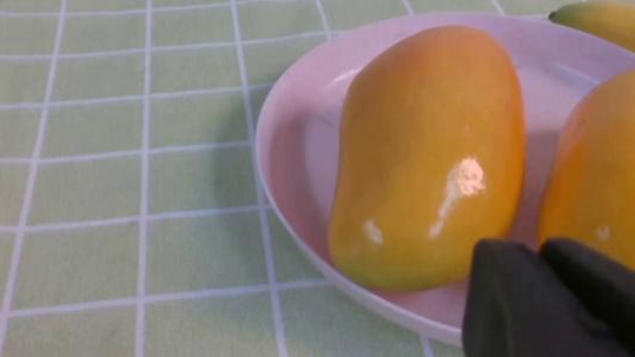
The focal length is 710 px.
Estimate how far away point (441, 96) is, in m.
0.244
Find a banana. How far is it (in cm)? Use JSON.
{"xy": [604, 19], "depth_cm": 33.6}
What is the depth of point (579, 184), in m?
0.230
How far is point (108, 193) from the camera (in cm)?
30.2
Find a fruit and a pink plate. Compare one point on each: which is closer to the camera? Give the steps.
Fruit: pixel (431, 132), depth ≈ 23.5 cm
Pink plate: pixel (560, 61), depth ≈ 34.1 cm
Comparison: 23.5 < 34.1
Answer: fruit
